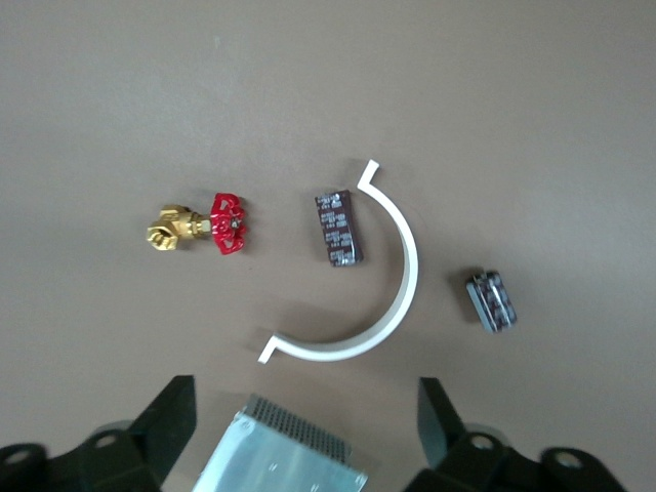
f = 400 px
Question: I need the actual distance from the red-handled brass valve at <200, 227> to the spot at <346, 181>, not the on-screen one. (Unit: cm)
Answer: It's about 13.1 cm.

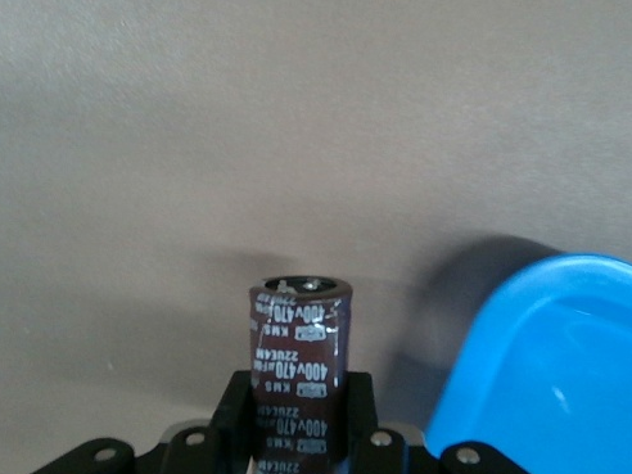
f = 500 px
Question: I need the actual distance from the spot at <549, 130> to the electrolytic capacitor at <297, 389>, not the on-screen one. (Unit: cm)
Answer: It's about 12.7 cm.

